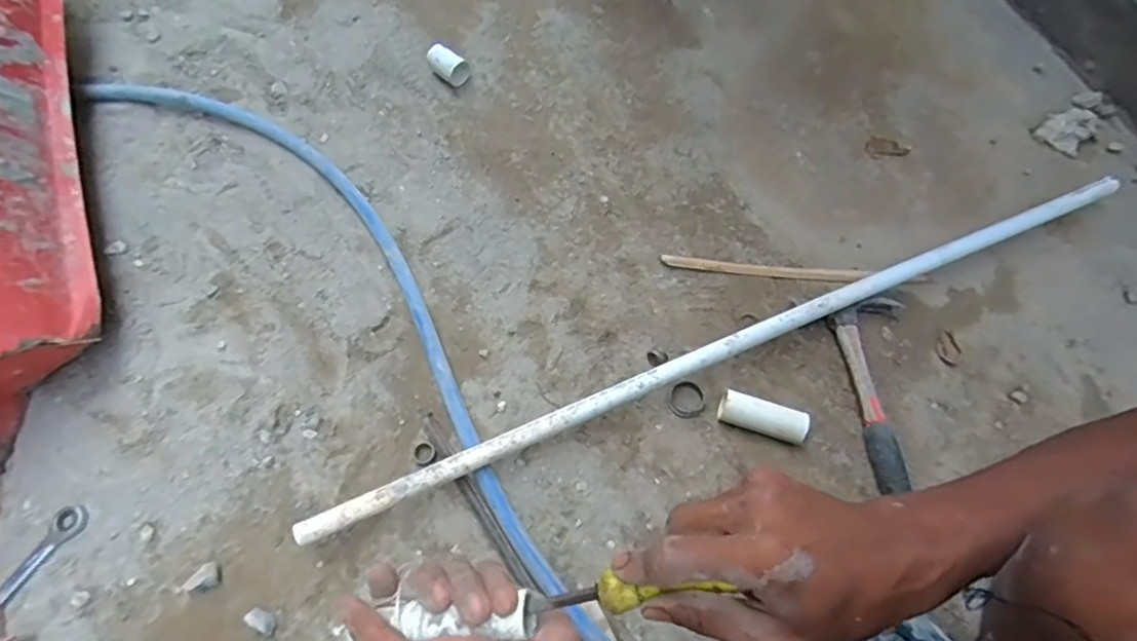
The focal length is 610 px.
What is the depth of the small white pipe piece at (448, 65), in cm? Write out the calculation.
Edges: (427, 51), (468, 79)
Actual size: about 6.6 cm
Size in pixels = sqrt((468 - 427)^2 + (79 - 51)^2) = 50 px
Depth = focal length * actual size / size in pixels = 610 * 6.6 / 50 = 80.5 cm
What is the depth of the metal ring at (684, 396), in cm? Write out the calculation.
Edges: (667, 402), (705, 402)
Actual size: about 3.9 cm
Size in pixels = 705 - 667 = 38 px
Depth = focal length * actual size / size in pixels = 610 * 3.9 / 38 = 62.6 cm
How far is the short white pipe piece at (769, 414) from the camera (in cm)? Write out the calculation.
Edges: (719, 403), (809, 431)
Actual size: about 9.4 cm
Size in pixels = sqrt((809 - 719)^2 + (431 - 403)^2) = 94 px
Depth = focal length * actual size / size in pixels = 610 * 9.4 / 94 = 61.0 cm
